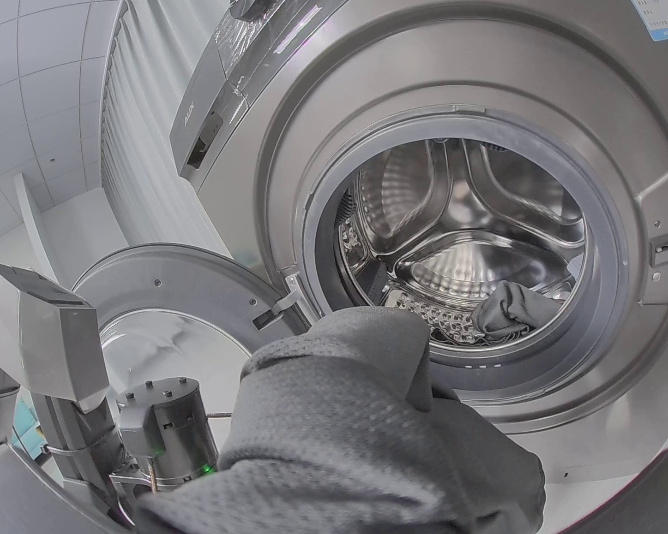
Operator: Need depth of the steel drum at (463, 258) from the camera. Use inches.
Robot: 19.2
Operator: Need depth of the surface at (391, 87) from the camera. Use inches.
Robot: 5.9
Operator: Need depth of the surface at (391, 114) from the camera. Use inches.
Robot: 6.2
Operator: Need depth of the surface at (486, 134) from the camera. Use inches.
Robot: 5.0
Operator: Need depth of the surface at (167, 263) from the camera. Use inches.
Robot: 10.6
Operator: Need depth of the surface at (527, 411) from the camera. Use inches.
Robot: 8.5
